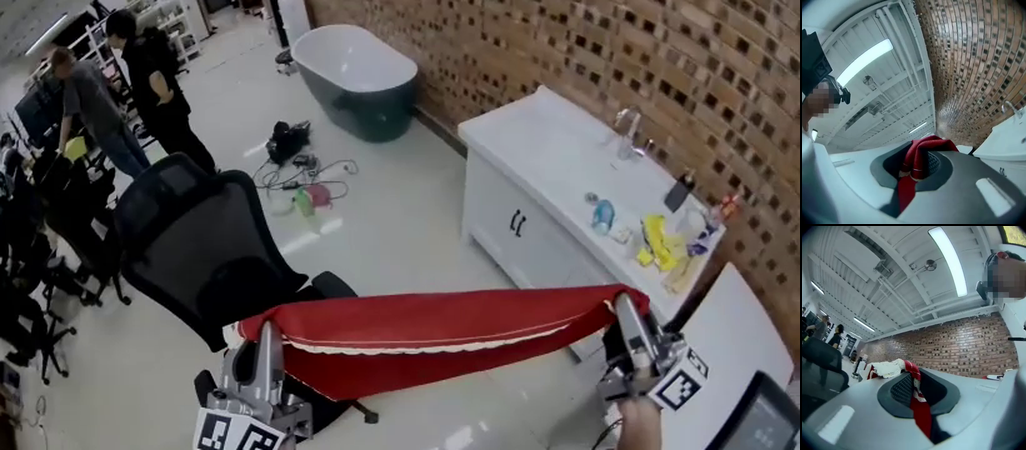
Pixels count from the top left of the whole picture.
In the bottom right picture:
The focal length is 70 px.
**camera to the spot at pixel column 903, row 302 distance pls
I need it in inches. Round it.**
61

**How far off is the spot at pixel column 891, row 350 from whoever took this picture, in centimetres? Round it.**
239

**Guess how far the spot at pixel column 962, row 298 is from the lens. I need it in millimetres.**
1161

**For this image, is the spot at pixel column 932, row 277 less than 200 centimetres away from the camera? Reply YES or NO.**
YES.

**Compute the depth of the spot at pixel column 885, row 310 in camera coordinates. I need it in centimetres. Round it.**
228

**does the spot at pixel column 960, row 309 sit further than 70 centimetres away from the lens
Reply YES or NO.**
YES.

